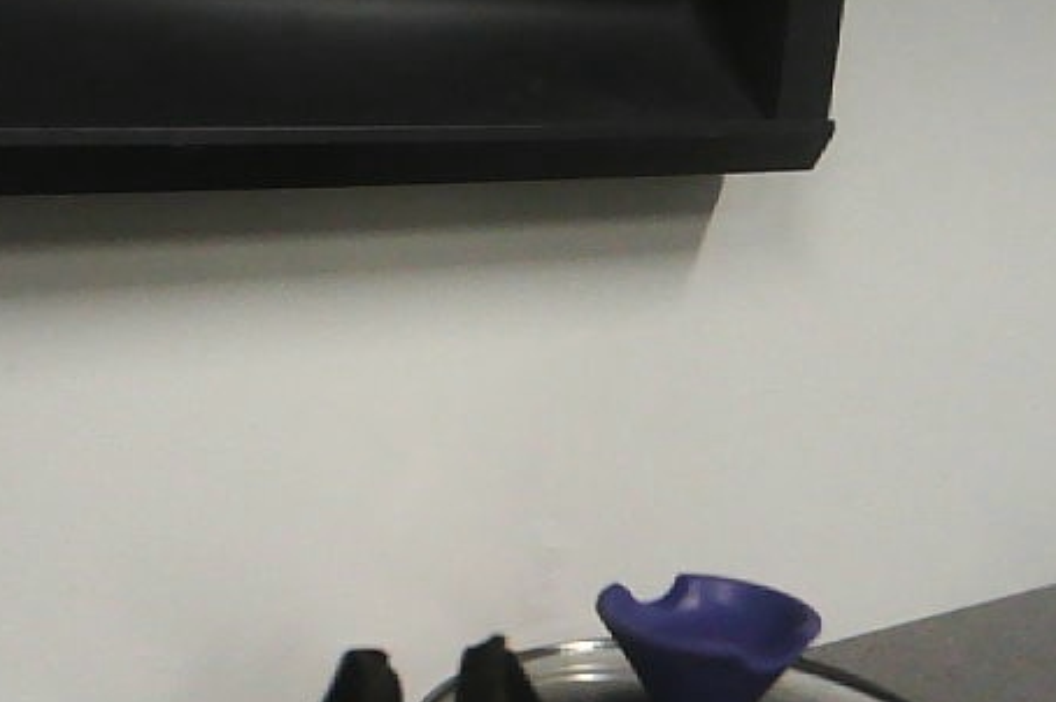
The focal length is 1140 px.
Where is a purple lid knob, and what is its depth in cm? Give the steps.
Position in the image: (705, 647)
Opposite edges: (622, 648), (805, 648)
Apparent size = 805 - 622 = 183 px
Physical size ~ 4.8 cm
Depth = focal length * physical size / apparent size = 1140 * 4.8 / 183 = 29.9 cm
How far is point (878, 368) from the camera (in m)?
0.681
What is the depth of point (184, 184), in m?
0.419
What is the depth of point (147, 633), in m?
0.520
